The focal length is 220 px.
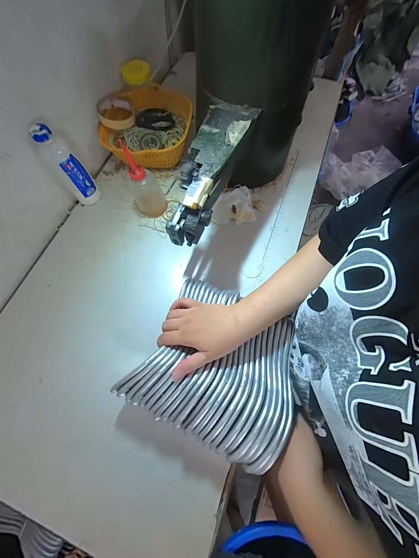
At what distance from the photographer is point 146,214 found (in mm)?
512

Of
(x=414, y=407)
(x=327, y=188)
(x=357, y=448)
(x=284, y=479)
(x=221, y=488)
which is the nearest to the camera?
(x=414, y=407)

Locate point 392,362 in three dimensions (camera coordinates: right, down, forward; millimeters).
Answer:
(159, 72, 197)

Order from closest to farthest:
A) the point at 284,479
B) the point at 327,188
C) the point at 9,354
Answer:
the point at 284,479
the point at 9,354
the point at 327,188

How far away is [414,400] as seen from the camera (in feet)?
0.543

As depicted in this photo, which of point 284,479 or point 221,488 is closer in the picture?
point 284,479

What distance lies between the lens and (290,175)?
0.543 meters

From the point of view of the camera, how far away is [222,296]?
409mm

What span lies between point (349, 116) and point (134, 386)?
1.832 m

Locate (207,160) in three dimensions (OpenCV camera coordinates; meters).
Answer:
(-0.003, -0.182, 0.336)

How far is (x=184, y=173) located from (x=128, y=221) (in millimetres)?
257

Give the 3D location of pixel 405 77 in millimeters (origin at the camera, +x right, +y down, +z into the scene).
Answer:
(1359, -1408, 1520)

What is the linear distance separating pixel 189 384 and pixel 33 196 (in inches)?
18.42

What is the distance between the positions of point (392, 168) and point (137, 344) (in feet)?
5.737

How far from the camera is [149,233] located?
509mm

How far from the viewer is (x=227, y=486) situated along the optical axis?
1.194 feet

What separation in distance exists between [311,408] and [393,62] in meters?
2.350

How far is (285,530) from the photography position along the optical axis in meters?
0.345

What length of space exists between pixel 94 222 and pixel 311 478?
23.77 inches

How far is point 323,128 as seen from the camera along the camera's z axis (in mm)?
738

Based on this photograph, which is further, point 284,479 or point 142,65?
point 142,65

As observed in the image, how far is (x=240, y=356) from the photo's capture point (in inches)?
14.34

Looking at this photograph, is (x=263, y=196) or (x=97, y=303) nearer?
(x=97, y=303)
